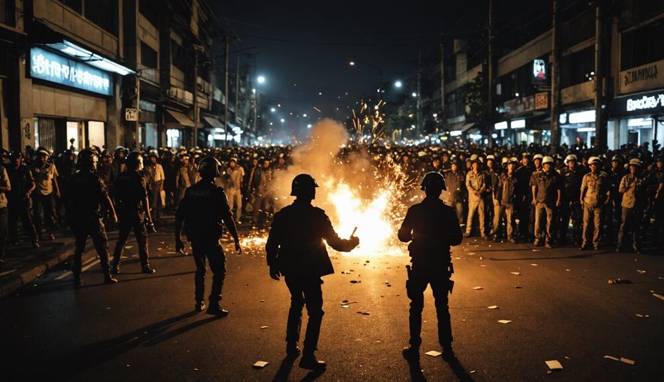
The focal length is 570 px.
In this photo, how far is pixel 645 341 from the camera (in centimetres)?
592

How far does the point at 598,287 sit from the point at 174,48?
41.5 metres

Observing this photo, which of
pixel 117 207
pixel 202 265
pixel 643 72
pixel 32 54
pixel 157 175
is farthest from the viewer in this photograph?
pixel 643 72

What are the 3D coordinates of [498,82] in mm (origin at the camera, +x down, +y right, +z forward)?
(-9614, 14774, 50375)

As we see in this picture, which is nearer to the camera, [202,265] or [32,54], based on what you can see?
[202,265]

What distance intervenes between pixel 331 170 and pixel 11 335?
13.1m

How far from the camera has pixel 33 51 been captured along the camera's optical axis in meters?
18.9

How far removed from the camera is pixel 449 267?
223 inches

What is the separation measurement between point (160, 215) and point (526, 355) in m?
12.2

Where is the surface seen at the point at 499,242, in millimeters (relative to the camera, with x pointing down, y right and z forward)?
(1149, 3718, 12578)

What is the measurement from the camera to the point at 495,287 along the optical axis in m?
8.30

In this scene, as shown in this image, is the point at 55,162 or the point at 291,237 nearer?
the point at 291,237

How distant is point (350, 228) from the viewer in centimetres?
1365

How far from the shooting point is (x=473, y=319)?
674 centimetres

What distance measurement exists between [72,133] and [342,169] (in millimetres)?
12649

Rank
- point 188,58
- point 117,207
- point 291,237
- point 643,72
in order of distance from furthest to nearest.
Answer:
point 188,58 > point 643,72 > point 117,207 > point 291,237

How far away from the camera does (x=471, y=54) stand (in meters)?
61.7

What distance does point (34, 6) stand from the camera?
18.8 meters

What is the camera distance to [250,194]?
1661 centimetres

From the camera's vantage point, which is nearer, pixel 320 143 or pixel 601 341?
pixel 601 341

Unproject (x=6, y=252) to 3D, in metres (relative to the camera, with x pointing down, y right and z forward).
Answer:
(1.16, -6.18, 10.77)

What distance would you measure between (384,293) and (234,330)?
7.96 feet

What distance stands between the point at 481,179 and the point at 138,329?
9235 millimetres
